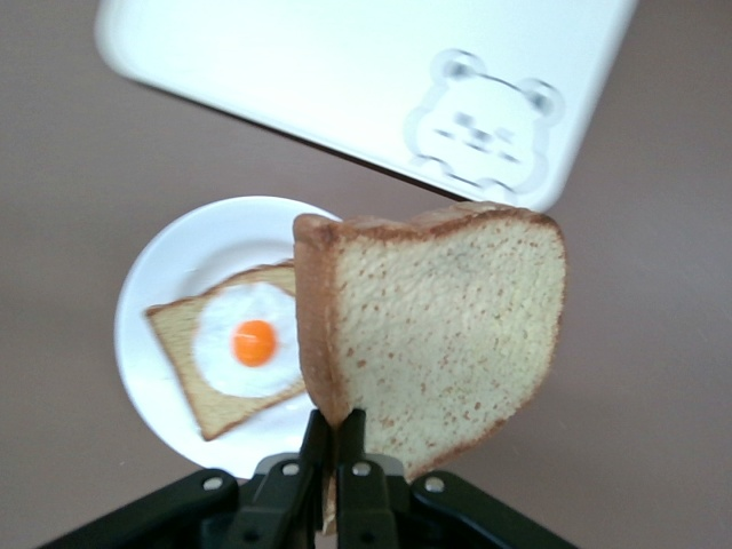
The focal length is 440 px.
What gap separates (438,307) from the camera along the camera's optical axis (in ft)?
0.536

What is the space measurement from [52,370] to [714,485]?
1.947 feet

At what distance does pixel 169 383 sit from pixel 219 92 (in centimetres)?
23.9

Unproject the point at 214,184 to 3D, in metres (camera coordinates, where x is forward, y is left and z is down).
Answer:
(0.364, 0.127, -0.076)

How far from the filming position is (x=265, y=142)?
1.190ft

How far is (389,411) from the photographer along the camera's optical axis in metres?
0.162

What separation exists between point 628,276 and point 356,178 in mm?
247

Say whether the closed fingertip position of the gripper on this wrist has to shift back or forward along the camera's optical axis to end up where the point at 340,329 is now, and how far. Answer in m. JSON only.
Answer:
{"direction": "back", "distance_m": 0.025}

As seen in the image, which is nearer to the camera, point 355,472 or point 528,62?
point 355,472

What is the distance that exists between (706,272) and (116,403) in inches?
20.56

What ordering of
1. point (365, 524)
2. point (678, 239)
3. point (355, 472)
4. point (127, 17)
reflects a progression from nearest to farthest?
1. point (365, 524)
2. point (355, 472)
3. point (127, 17)
4. point (678, 239)

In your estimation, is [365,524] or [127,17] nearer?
[365,524]

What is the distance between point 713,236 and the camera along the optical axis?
376 millimetres

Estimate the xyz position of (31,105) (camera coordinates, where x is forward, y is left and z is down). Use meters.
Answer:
(0.357, 0.275, -0.139)

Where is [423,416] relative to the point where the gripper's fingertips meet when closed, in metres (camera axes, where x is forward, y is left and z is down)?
(0.012, -0.033, -0.004)

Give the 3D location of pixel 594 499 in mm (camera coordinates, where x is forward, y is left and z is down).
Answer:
(395, -203, 201)

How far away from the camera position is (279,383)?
1.144 feet

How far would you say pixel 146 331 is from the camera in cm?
34.7

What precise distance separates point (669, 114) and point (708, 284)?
14.9 centimetres

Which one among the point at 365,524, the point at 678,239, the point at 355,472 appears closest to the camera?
the point at 365,524

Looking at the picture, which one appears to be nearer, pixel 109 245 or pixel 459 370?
pixel 459 370

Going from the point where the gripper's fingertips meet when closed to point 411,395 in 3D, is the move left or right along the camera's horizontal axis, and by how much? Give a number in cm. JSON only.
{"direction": "right", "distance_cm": 2.7}

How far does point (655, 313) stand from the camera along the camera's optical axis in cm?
38.1

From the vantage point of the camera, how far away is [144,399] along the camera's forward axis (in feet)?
1.143

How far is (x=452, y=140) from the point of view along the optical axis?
14.23 inches

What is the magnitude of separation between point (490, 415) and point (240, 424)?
23.5 centimetres

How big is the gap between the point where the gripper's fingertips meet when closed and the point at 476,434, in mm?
73
